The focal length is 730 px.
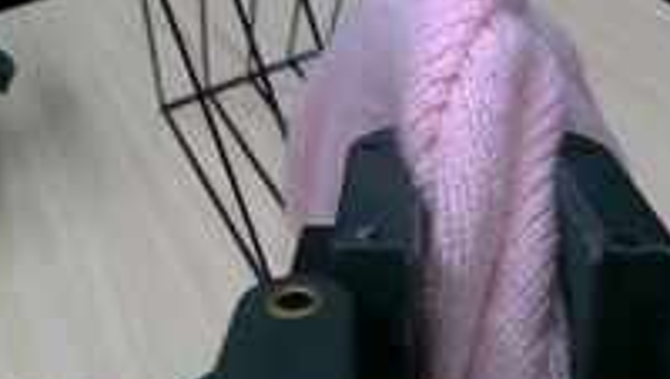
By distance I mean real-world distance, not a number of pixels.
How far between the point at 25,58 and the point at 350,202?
0.536 m

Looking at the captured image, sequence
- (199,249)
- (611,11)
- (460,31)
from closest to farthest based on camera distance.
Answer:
(460,31), (199,249), (611,11)

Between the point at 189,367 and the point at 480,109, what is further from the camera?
the point at 189,367

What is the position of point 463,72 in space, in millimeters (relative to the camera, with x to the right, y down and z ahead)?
(17, -15, 93)

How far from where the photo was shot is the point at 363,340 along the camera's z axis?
78 mm

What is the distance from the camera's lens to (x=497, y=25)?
98mm

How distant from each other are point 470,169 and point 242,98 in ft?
1.400

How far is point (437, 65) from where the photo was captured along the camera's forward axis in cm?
9.5

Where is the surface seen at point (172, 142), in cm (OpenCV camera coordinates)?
(-10.3, -3.1, 48.0)

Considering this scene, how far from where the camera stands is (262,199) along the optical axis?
43.9 cm

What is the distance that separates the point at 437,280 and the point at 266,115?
0.410 meters

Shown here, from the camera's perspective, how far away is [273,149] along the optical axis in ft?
1.534

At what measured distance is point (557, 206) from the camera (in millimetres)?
90

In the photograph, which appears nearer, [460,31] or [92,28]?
[460,31]

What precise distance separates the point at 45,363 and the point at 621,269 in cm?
36.0

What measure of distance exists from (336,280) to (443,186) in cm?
2.1

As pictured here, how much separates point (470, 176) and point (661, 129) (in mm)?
417

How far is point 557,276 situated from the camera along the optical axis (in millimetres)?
87

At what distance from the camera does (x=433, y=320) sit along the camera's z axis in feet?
0.288

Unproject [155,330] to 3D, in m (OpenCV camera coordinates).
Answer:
(-0.090, 0.071, 0.387)

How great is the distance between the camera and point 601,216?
7.8cm

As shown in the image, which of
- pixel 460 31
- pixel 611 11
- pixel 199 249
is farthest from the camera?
pixel 611 11

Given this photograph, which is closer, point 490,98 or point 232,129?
point 490,98
